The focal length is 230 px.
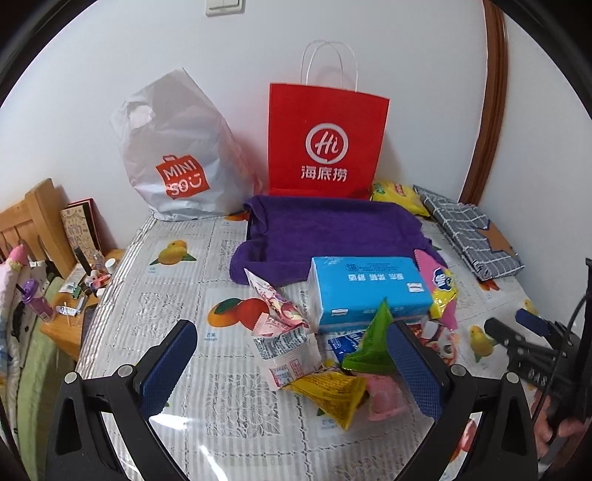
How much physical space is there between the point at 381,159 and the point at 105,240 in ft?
3.05

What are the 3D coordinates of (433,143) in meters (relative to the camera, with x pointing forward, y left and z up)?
(0.513, -0.415, 0.334)

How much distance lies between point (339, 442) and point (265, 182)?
21.40 inches

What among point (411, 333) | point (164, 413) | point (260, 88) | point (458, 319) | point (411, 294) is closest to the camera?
point (411, 333)

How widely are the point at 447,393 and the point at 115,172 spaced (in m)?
0.75

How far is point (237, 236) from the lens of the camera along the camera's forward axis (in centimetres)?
40.9

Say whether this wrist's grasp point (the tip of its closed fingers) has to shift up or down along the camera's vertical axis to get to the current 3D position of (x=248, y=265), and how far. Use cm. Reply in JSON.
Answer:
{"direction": "up", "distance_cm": 2.3}

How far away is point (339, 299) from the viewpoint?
24.4 centimetres

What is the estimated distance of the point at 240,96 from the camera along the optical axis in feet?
1.35

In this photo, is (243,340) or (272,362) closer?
(272,362)

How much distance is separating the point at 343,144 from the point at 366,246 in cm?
20.3

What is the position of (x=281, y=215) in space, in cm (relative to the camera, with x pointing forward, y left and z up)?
(46.1, 2.2, 8.6)

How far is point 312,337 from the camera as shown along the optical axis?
0.23 metres

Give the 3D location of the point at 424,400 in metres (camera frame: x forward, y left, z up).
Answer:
(0.063, -0.050, -0.055)

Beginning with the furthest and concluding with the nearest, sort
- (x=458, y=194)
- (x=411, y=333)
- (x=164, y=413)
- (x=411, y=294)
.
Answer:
1. (x=458, y=194)
2. (x=411, y=294)
3. (x=164, y=413)
4. (x=411, y=333)

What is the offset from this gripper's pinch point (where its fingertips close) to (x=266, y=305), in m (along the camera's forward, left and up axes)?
(0.171, 0.035, -0.030)

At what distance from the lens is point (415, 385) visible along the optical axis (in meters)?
0.07

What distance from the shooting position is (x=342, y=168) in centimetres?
43.0

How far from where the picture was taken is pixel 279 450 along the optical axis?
0.530ft

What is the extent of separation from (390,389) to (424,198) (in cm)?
48.6

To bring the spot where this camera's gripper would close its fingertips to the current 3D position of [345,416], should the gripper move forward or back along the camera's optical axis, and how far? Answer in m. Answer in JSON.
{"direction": "forward", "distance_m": 0.037}

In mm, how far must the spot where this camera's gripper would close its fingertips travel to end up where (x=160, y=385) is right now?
83

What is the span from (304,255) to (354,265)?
113mm

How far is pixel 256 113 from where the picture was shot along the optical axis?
44.4 cm

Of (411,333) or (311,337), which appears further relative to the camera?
(311,337)

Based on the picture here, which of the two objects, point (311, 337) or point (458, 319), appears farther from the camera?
point (458, 319)

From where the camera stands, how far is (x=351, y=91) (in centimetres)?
32.3
